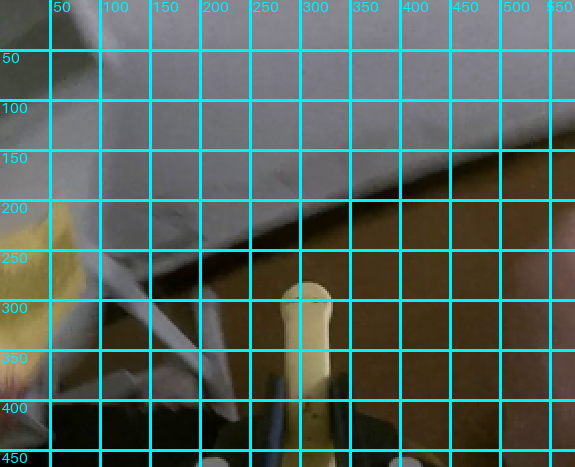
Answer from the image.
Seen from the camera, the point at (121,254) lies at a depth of 992 mm.
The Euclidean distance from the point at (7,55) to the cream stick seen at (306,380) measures 579 mm.
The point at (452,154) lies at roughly 1094 mm from the camera.
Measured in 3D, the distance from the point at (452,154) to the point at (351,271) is 435 mm.
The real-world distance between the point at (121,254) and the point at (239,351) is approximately 378 mm.
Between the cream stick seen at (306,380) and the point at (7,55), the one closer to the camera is the cream stick seen at (306,380).
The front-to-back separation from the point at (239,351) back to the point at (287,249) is 162 mm.
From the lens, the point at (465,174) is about 1164 mm away.
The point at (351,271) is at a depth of 1046 mm.
